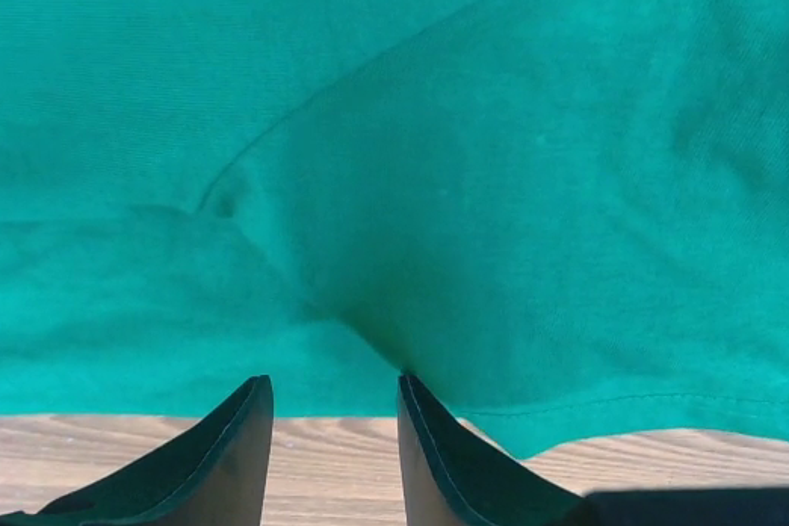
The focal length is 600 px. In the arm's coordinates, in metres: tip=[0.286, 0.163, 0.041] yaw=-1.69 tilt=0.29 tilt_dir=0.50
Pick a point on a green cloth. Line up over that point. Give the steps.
Green cloth: at (528, 176)
Where the gripper would land: (348, 331)
Error right in the image ≈ 0.042 m
Error up in the image ≈ 0.049 m
Image right, in the arm's axes = (cos(yaw), sin(yaw)) = (cos(-1.69), sin(-1.69)) = (-0.119, -0.993)
Image up, in the arm's axes = (-sin(yaw), cos(yaw)) = (0.993, -0.119)
Move = error right · image right + error up · image up = 0.042 · (-0.119, -0.993) + 0.049 · (0.993, -0.119) = (0.044, -0.048) m
New position = tip + move = (0.286, 0.163) + (0.044, -0.048) = (0.330, 0.115) m
Distance to move = √(0.044² + (-0.048)²) = 0.065 m
Lined up before the move (within 0.02 m)? 0.065 ≥ 0.02, so no
